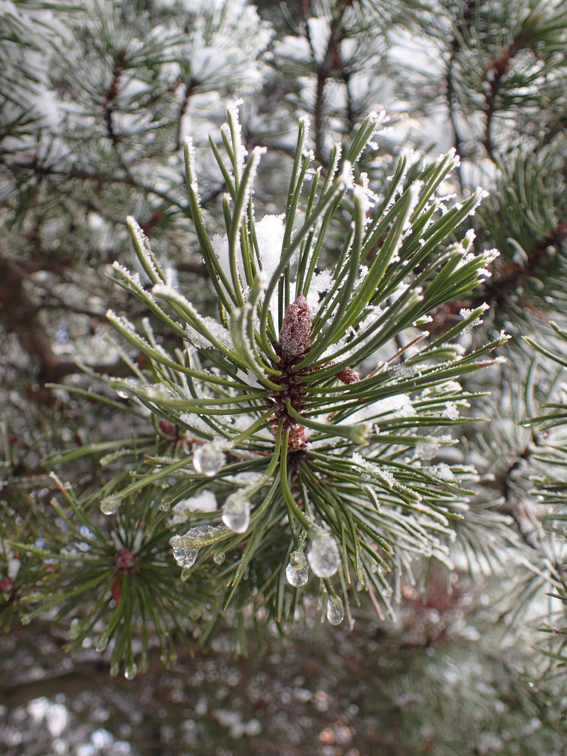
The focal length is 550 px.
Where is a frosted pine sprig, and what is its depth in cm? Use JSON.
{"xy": [312, 378], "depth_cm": 11.2}
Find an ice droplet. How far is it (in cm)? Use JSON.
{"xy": [324, 554], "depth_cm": 9.2}
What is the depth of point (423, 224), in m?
0.110
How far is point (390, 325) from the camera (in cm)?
9.5
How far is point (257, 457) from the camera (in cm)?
13.6
